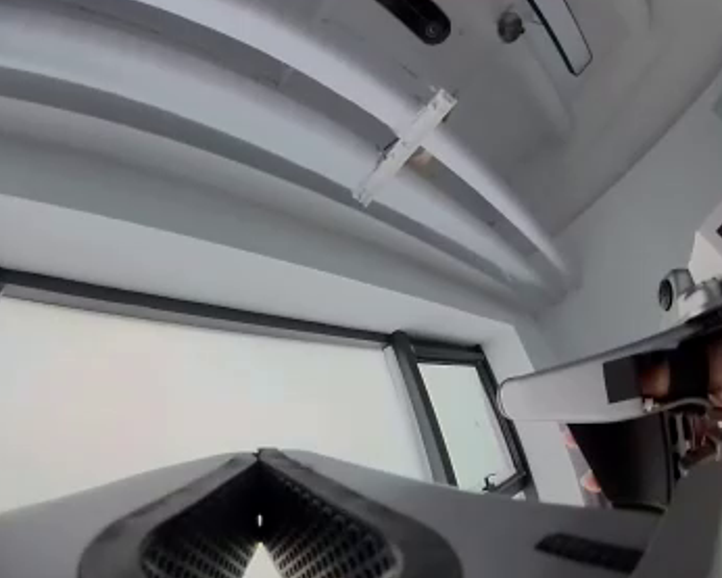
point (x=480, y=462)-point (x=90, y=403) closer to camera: point (x=90, y=403)
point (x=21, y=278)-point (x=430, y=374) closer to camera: point (x=21, y=278)
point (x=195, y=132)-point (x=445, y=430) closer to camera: point (x=195, y=132)
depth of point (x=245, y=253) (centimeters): 80.5
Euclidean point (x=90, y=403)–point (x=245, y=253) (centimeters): 57.9
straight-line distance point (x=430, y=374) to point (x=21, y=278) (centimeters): 176.8
